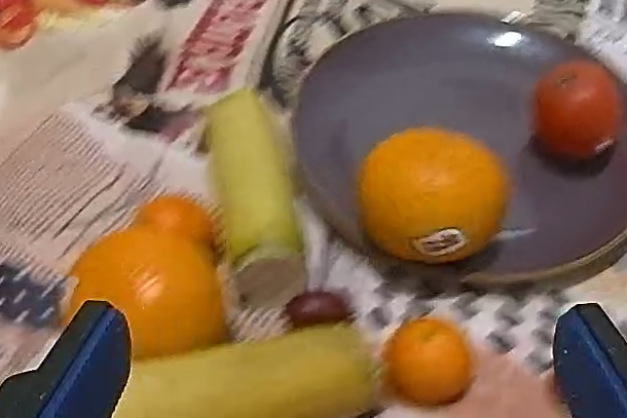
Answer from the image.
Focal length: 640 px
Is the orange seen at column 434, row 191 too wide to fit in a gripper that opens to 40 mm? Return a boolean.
true

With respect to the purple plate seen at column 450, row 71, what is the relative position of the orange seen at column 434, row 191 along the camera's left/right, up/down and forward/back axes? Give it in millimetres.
29 mm left, then 62 mm down, then 122 mm back

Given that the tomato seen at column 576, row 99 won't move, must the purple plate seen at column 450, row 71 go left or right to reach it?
right

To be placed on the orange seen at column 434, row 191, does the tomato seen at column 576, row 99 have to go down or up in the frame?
down

